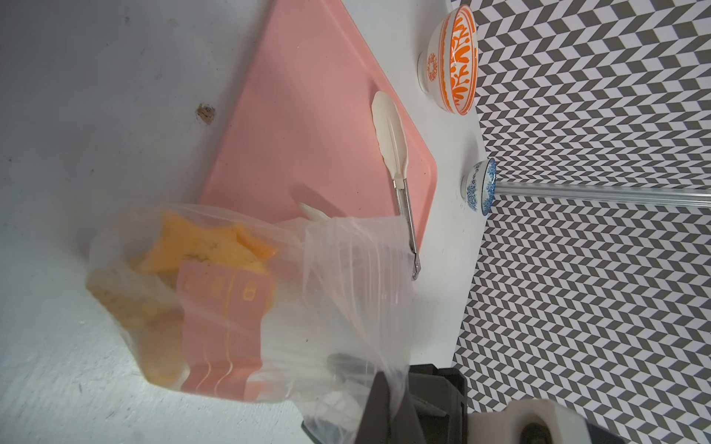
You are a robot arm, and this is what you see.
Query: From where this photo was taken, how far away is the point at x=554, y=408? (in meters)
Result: I'd estimate 0.114 m.
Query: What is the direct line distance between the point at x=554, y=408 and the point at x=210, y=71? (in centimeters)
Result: Estimated: 25.9 cm.
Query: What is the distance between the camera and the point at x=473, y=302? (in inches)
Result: I'd estimate 32.8 in.
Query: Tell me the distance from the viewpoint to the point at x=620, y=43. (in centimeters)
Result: The camera is 39.0 cm from the point at x=620, y=43.
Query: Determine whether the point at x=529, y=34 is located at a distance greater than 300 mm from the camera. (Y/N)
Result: Y
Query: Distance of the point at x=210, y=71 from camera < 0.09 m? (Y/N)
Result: N
